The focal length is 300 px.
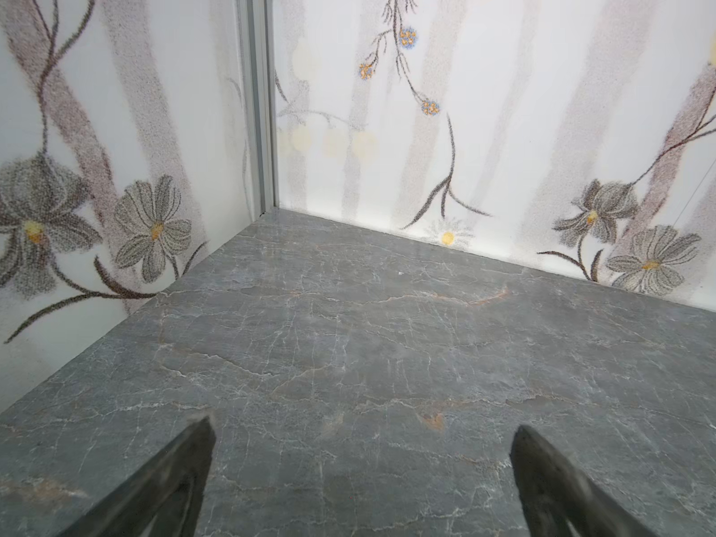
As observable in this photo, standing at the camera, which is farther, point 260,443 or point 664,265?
point 664,265

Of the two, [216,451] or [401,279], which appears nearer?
[216,451]

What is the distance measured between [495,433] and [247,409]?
185mm

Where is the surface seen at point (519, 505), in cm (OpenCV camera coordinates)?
(10.2, 13.9, 18.9)

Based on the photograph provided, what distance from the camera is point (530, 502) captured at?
8.3cm

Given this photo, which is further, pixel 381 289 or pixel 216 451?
pixel 381 289

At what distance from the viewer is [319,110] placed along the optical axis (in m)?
0.448

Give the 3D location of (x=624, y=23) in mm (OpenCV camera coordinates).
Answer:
(298, -257, 328)

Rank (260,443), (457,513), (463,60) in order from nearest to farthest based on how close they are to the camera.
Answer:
(457,513) < (260,443) < (463,60)

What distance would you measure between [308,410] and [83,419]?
149mm

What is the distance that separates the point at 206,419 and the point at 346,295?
0.557 ft

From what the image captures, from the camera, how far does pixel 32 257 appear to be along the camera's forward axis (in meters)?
0.238

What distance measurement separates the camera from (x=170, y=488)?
2.98 inches

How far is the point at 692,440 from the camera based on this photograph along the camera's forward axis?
23.5 centimetres

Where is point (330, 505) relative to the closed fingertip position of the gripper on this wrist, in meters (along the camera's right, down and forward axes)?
(-0.017, 0.082, 0.085)

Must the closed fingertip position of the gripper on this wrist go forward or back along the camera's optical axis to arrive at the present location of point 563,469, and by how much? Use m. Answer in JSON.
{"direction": "back", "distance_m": 0.022}

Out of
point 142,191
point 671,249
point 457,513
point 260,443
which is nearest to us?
point 457,513

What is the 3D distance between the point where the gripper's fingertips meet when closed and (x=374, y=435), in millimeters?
136

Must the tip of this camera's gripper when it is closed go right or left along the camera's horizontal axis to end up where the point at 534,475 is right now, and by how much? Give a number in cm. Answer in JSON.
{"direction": "right", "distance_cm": 4.7}

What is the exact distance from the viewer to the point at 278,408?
0.223 m

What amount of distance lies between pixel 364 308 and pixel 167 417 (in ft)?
0.612

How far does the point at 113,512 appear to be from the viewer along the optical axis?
6.1cm

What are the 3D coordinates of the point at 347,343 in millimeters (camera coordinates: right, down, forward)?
(-9, 65, 281)

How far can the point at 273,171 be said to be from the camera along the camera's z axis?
50.2 centimetres

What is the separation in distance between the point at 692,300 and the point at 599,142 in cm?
27.1

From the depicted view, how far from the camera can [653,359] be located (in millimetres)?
302

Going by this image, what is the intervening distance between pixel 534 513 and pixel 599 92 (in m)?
0.458
